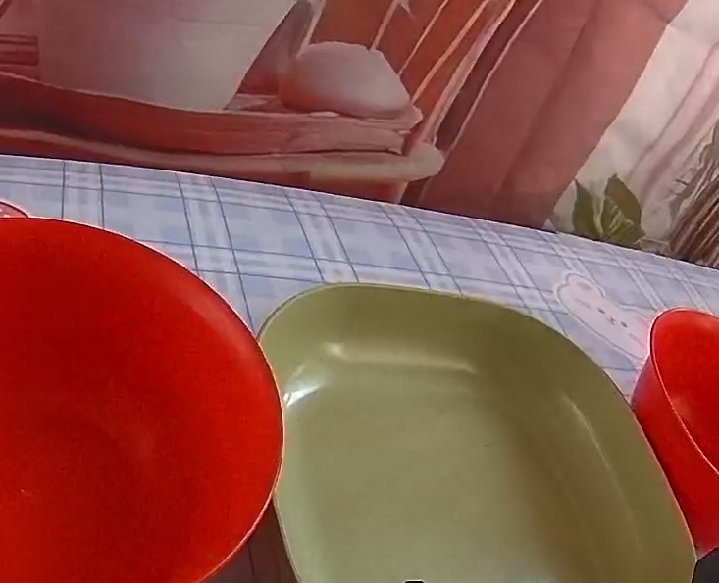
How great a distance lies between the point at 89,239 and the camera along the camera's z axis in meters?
0.189

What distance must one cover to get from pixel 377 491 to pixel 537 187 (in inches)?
15.71

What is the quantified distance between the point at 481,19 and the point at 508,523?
32.5 centimetres

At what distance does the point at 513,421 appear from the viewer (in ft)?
0.872

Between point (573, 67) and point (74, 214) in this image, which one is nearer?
point (74, 214)

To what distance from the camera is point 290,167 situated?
0.468 meters

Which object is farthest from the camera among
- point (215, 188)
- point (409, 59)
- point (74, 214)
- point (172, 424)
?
point (409, 59)

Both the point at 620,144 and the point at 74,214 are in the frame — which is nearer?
the point at 74,214

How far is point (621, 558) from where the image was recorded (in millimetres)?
228

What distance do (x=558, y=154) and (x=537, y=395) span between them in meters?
0.318

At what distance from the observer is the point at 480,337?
0.877 ft

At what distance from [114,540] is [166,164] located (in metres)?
0.291

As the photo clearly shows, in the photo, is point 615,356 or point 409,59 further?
point 409,59

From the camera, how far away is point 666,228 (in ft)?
2.062

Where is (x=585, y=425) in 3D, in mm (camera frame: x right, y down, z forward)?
(84, 47, 261)

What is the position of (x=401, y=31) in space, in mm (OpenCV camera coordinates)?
(27, -159, 429)

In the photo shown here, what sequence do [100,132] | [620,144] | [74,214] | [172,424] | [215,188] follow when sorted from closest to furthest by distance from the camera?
[172,424] → [74,214] → [215,188] → [100,132] → [620,144]

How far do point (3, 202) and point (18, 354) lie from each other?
10.5 centimetres

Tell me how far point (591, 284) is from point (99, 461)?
0.947 ft

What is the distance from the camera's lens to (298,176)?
18.66 inches

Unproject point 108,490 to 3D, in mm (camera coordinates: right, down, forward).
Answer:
(-68, 53, 185)

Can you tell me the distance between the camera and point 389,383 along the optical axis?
0.252m

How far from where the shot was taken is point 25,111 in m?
0.377
